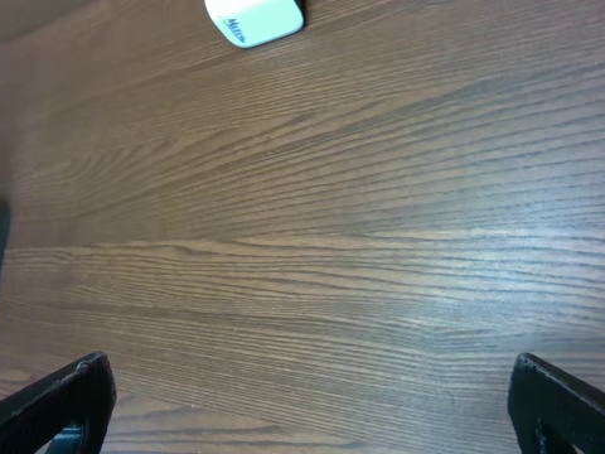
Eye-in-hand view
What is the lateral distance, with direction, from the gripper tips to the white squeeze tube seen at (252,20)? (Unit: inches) Left by 2in
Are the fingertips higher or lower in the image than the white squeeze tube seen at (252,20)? Lower
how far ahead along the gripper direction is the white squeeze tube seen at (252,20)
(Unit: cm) ~38cm
